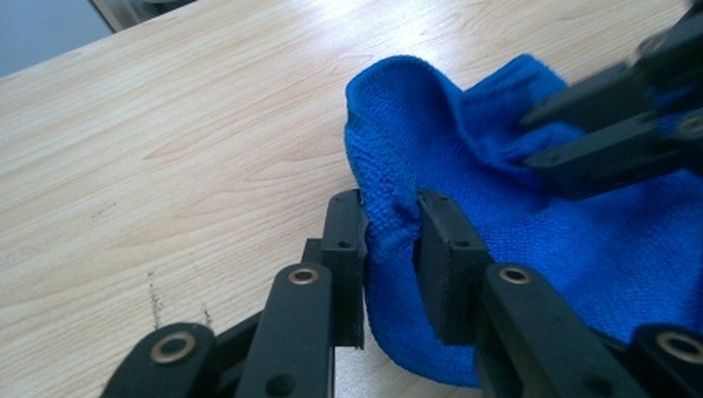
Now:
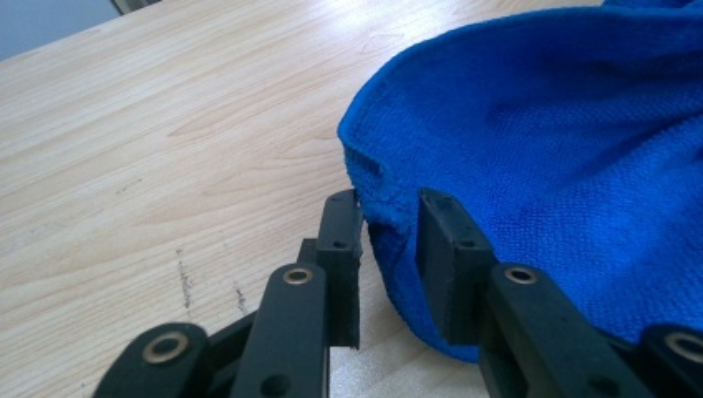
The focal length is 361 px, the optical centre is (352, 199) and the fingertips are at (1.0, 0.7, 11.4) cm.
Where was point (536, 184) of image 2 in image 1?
[484, 209]
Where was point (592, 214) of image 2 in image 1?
[532, 241]
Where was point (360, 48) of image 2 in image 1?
[331, 70]
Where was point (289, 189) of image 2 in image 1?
[257, 211]
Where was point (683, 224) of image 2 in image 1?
[617, 249]
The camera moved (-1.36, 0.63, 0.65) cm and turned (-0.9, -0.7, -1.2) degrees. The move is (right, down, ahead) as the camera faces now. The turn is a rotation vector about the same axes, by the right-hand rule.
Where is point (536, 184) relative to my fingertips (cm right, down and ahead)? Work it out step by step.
In image 1: (484, 209)
Lens distortion: small
Without the rotation = (484, 209) rotated by (0.9, 0.7, 1.2) degrees = (489, 206)
Disparity in x = 489 - 536 = -47 px
Pixels from centre = 489 - 352 = 137 px
Depth = (focal length * move right - pixels from centre * move ahead) / disparity = (361 * (-1.36) - 137 * 0.65) / (-47) = (-490.96 - 89.05) / (-47) = -580.01 / (-47) = 12.3 cm
Right of the camera = (x - centre x) * depth / focal length = (536 - 352) * 12.3 / 361 = 6.3 cm
Down from the camera = (y - centre y) * depth / focal length = (184 - 199) * 12.3 / 361 = -0.5 cm
Offset = (right, down, depth) - fingertips = (6.3, -0.5, 12.3) - (1.0, 0.7, 11.4) = (5.3, -1.2, 0.9) cm
Between the fingers? no
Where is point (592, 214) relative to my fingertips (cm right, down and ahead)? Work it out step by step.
In image 1: (532, 241)
Lens distortion: small
Without the rotation = (532, 241) rotated by (0.9, 0.7, 1.2) degrees = (536, 239)
Disparity in x = 536 - 592 = -56 px
Pixels from centre = 536 - 352 = 184 px
Depth = (focal length * move right - pixels from centre * move ahead) / disparity = (361 * (-1.36) - 184 * 0.65) / (-56) = (-490.96 - 119.6) / (-56) = -610.56 / (-56) = 10.9 cm
Right of the camera = (x - centre x) * depth / focal length = (592 - 352) * 10.9 / 361 = 7.2 cm
Down from the camera = (y - centre y) * depth / focal length = (214 - 199) * 10.9 / 361 = 0.5 cm
Offset = (right, down, depth) - fingertips = (7.2, 0.5, 10.9) - (1.0, 0.7, 11.4) = (6.2, -0.2, -0.5) cm
Between the fingers? no
